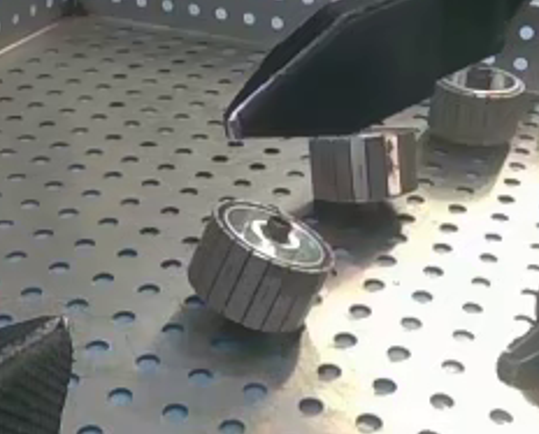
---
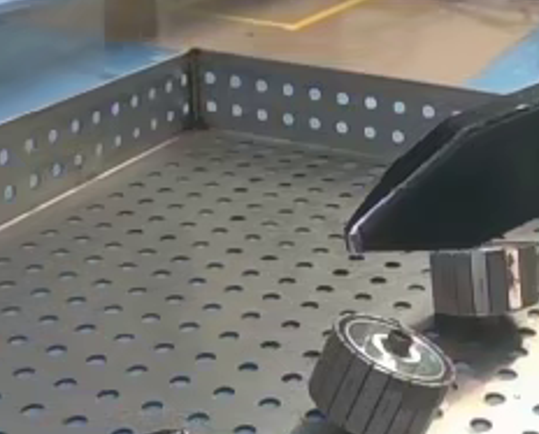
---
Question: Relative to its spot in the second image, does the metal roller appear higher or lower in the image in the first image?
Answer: higher

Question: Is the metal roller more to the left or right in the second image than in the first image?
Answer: right

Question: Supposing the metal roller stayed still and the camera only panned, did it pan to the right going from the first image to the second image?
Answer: no

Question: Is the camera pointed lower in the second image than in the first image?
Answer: no

